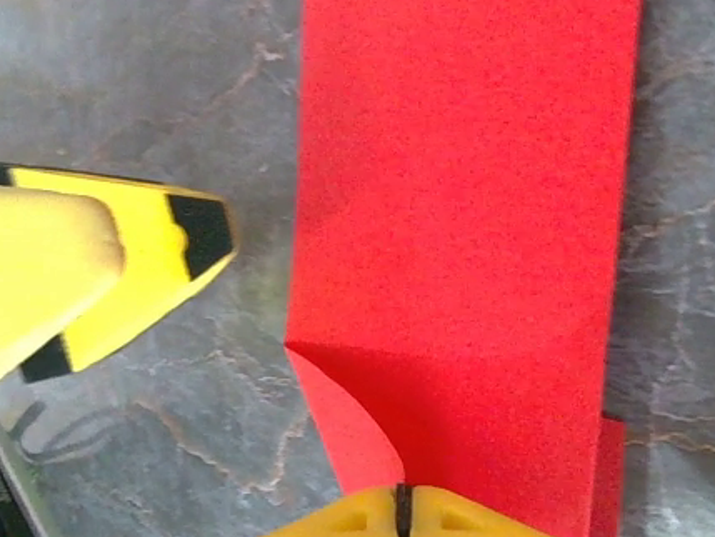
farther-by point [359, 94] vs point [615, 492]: 46 millimetres
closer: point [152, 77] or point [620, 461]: point [620, 461]
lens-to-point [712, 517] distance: 96 millimetres
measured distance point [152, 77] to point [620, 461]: 203 millimetres
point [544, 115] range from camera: 116 millimetres
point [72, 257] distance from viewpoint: 109 millimetres
